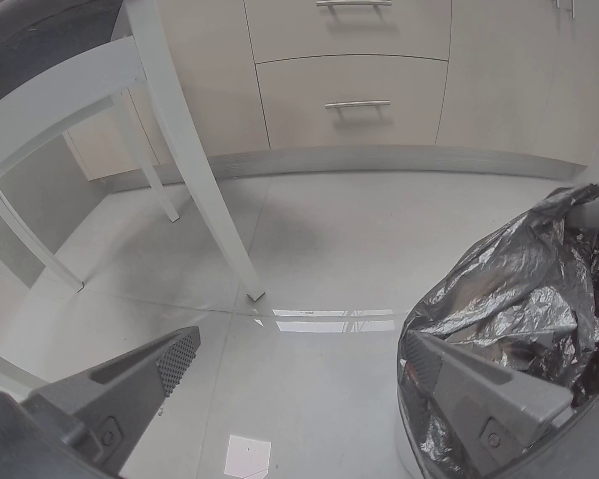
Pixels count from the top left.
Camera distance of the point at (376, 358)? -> I'd estimate 291 millimetres.
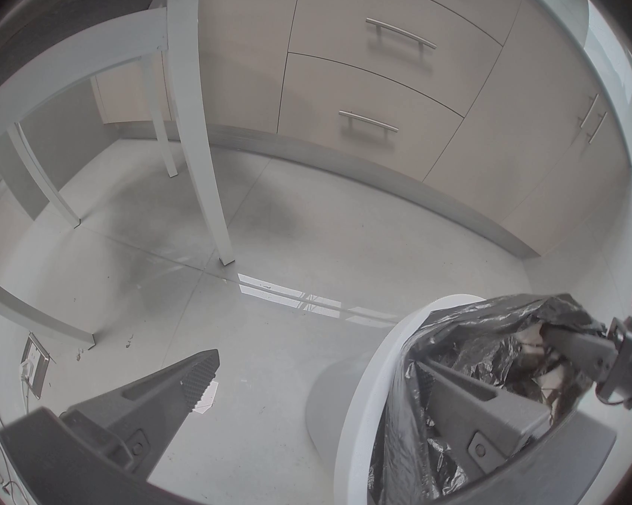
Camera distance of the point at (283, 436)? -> I'd estimate 225 millimetres.
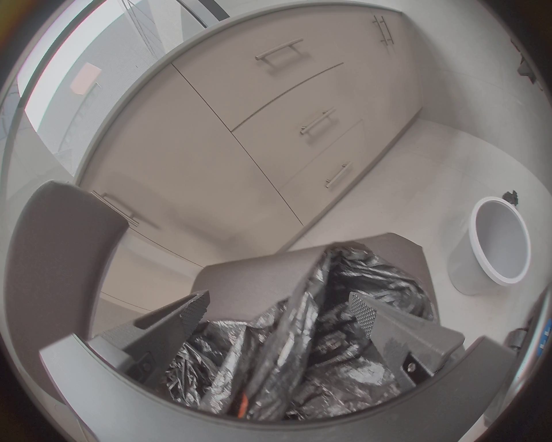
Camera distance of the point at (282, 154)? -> I'd estimate 412 millimetres.
